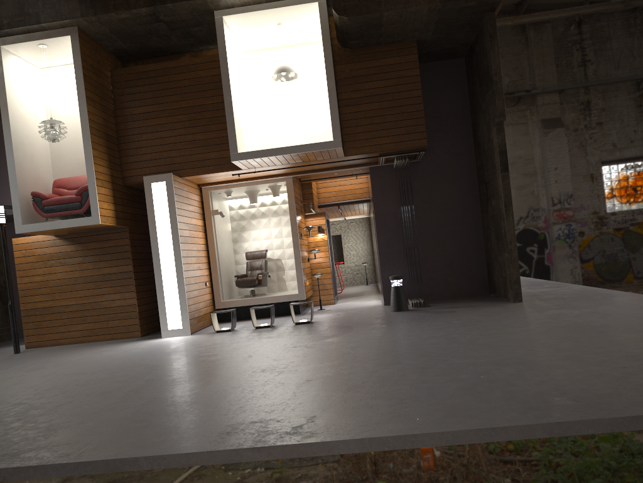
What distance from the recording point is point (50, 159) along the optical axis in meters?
11.2

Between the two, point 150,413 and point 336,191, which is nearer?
point 150,413

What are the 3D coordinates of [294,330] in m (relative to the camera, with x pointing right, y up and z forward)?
(-0.47, -1.04, 9.50)

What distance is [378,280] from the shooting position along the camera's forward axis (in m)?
17.3

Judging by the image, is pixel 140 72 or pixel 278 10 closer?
pixel 278 10

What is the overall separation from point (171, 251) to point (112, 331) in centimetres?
219

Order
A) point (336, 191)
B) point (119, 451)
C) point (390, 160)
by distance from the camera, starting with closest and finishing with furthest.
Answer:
point (119, 451)
point (390, 160)
point (336, 191)

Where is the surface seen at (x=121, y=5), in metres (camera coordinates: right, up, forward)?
(-3.43, 4.51, 9.53)

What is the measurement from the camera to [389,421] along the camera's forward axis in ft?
12.6

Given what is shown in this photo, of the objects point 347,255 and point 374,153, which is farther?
point 347,255

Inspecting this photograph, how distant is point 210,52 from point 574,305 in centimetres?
856

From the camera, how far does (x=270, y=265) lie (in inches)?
545

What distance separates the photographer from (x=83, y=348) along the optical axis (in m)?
10.4

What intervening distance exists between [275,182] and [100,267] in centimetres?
402

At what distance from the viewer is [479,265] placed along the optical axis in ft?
39.1

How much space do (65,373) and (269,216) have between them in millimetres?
7202

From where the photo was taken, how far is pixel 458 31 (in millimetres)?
10353

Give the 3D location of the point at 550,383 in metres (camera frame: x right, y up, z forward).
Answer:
(1.78, -0.89, 4.32)

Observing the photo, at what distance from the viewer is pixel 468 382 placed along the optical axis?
4.66 metres

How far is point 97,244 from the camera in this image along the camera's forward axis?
11.2 meters

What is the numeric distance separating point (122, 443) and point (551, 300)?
26.0 feet

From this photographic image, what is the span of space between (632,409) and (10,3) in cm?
1109

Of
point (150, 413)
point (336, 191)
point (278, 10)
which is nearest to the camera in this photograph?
point (150, 413)
